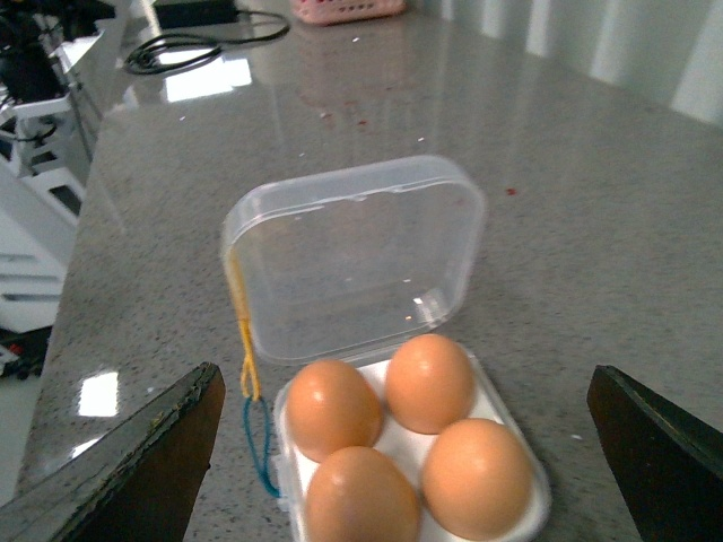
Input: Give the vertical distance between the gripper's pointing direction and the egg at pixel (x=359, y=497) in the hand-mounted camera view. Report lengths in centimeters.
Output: 7.4 down
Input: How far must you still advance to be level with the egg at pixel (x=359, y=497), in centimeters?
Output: 2.0
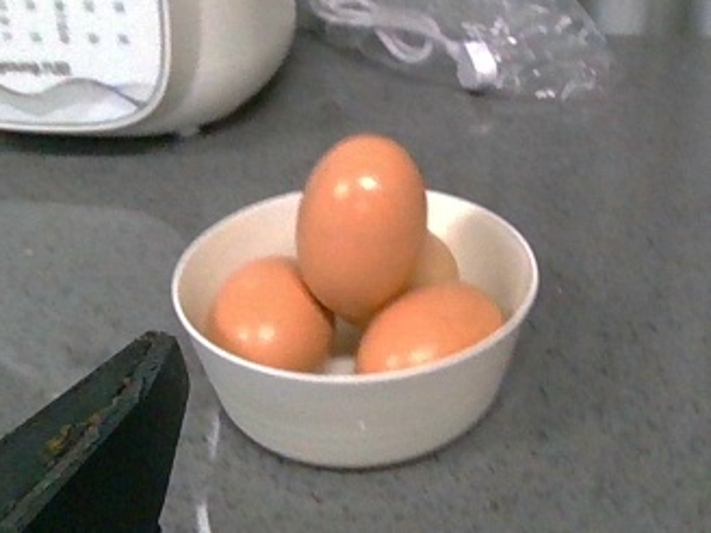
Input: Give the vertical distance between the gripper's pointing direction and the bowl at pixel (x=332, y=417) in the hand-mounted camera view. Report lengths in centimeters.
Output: 11.5 down
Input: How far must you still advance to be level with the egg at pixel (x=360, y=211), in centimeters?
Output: 15.2
